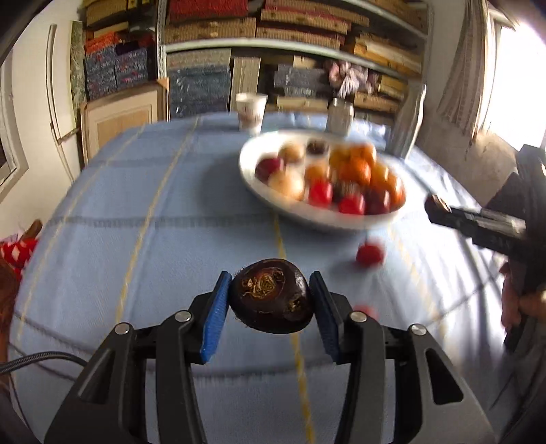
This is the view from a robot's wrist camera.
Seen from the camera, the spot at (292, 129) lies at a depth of 49.5 cm.
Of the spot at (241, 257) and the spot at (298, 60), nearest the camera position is the spot at (241, 257).
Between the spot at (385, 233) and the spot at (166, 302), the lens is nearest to the spot at (166, 302).
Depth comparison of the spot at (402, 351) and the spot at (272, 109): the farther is the spot at (272, 109).
